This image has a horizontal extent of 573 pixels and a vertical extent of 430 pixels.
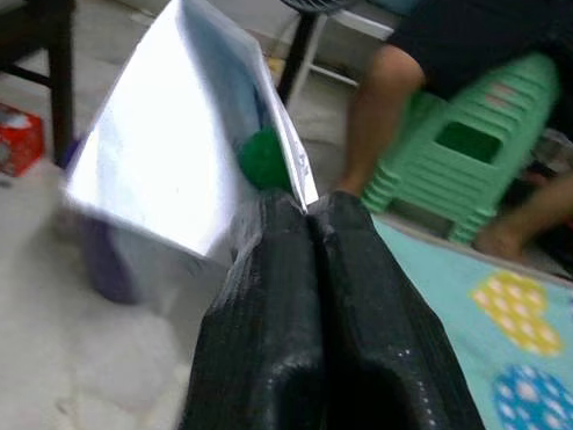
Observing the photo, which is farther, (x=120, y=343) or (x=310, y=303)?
(x=120, y=343)

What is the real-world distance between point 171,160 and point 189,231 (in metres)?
0.018

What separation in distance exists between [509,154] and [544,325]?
25.83 inches

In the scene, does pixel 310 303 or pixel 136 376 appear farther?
pixel 136 376

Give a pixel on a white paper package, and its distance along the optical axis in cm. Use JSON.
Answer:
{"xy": [175, 148], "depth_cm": 11.7}

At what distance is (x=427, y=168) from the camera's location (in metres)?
1.264

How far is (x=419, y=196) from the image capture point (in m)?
1.324

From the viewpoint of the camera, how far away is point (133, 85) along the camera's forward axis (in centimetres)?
11.7

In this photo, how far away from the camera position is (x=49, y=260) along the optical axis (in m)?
0.980

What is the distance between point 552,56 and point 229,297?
119.0 centimetres

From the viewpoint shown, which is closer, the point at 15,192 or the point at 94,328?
the point at 94,328

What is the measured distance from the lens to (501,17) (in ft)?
3.224

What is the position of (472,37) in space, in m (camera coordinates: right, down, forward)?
(0.388, -0.371, 0.979)

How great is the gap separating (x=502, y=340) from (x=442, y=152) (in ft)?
2.294

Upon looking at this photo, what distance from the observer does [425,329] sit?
0.212 feet

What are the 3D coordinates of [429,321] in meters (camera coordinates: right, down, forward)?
(0.020, 0.015, 0.066)

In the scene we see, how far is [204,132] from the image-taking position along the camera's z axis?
12.2 cm

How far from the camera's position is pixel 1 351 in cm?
83.4
